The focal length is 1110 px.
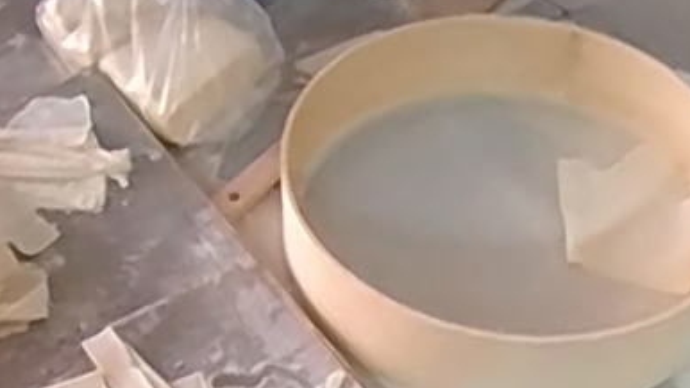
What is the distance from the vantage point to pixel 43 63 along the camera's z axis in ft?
2.976

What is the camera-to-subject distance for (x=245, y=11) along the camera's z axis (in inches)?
33.74

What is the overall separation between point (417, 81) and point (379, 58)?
0.033 meters

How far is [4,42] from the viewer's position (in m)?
0.925

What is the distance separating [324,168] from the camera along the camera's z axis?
0.824 meters

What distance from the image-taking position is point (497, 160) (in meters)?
0.806

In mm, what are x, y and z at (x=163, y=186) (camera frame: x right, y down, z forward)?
(-129, -5, 784)

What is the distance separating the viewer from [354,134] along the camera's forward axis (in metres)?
0.834

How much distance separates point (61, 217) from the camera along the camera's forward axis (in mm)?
760

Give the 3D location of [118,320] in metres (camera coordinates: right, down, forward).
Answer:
(-0.142, 0.080, 0.696)

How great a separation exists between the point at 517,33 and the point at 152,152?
0.290m

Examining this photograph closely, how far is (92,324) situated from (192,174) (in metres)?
0.173

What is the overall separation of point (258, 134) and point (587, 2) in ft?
1.044

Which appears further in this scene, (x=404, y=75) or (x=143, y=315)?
(x=404, y=75)

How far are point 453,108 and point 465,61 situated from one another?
0.129ft

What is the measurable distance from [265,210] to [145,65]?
0.152 metres

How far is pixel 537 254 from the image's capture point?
2.493ft

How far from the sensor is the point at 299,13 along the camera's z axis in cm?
100.3

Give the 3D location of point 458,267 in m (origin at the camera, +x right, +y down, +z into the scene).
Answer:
(0.077, 0.050, 0.765)

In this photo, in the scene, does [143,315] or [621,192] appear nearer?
[143,315]

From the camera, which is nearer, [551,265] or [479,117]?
[551,265]
